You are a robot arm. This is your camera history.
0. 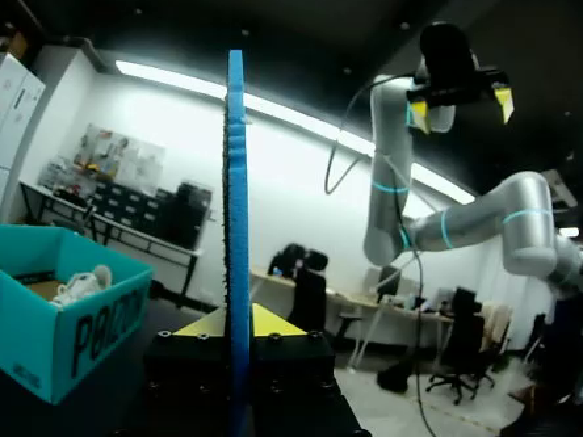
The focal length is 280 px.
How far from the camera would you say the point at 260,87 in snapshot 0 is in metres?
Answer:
2.99
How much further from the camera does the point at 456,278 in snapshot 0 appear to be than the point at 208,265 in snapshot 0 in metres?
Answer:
0.79
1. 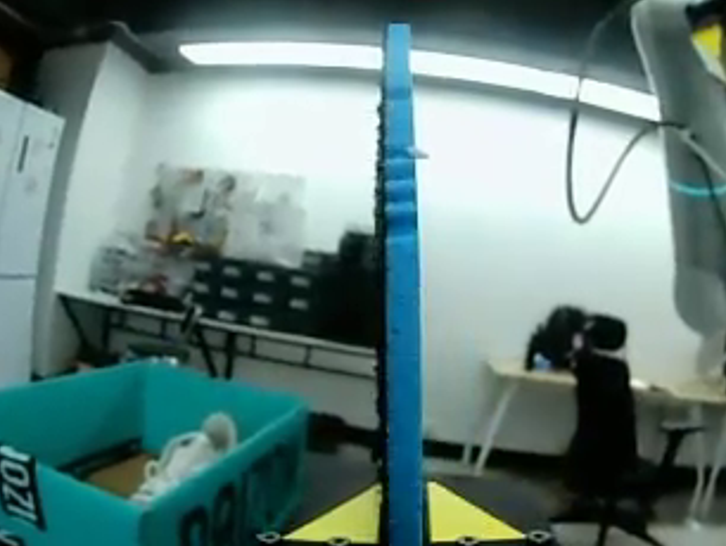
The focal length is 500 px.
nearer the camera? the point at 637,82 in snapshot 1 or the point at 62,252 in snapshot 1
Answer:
point at 637,82 in snapshot 1
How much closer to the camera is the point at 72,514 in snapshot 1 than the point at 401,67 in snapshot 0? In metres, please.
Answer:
1.92
